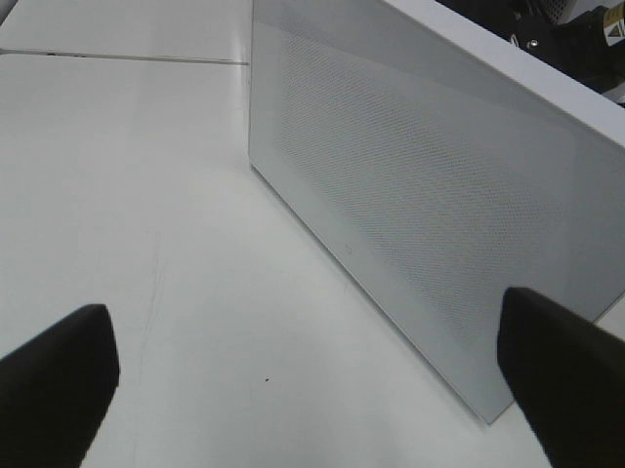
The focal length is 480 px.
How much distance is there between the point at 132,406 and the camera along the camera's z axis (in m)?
0.358

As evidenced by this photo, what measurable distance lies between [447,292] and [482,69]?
15.4 cm

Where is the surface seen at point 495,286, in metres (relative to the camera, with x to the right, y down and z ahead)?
(0.107, 0.043, 0.280)

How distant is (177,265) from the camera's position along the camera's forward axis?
44.6 cm

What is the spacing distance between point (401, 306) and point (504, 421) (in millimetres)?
111

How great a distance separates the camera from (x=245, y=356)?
1.275ft

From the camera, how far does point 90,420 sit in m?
0.107

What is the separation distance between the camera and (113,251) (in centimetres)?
45.4

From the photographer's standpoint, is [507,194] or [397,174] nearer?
[507,194]

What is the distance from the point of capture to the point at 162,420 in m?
0.352

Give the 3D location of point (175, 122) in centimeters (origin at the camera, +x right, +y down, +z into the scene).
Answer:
(-16.6, -11.1, 59.1)

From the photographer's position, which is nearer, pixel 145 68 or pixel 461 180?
pixel 461 180

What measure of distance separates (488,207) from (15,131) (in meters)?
0.542

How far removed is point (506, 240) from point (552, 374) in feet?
0.554

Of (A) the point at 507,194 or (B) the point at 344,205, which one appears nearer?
(A) the point at 507,194

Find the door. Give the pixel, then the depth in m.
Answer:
[439,195], 0.288 m

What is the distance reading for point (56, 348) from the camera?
95 millimetres

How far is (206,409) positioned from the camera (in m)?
0.359
